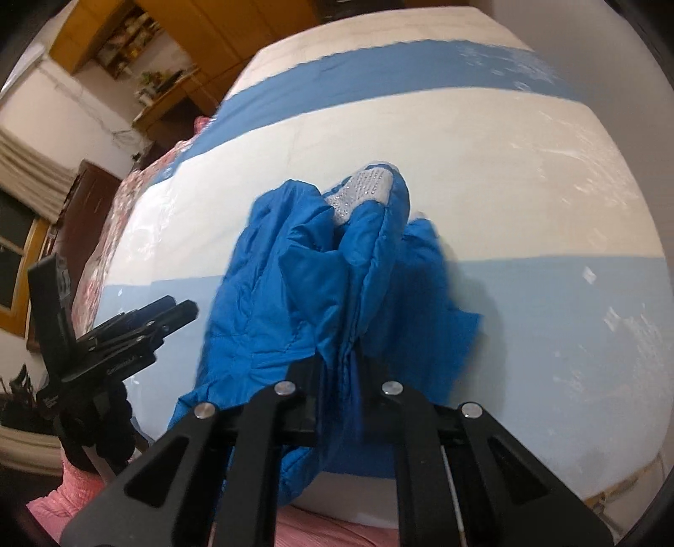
### Depth to the surface at 459,368, please. Give it in millimetres.
220 mm

### Depth to the surface at 466,323, please. Give it in millimetres.
232 mm

### Depth to the surface at 529,140, please. Give it in millimetres.
279 mm

### Depth to the surface at 478,392, please. Give it in millimetres.
223 mm

### Depth to the surface at 265,420, please. Give it in millimetres.
63 mm

### Depth to the surface at 255,130, please. Give it in millimetres.
505 mm

### The surface at 487,395 — depth in millimetres?
219 mm

